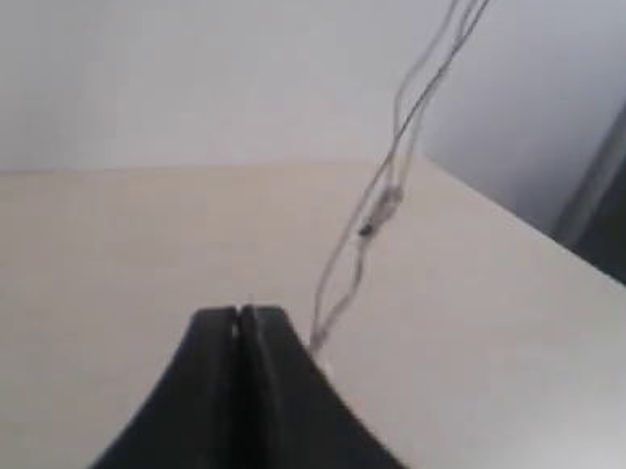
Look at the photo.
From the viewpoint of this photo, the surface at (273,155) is 37 inches away.
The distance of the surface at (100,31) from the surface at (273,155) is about 12 inches.
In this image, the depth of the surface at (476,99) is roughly 46 inches.
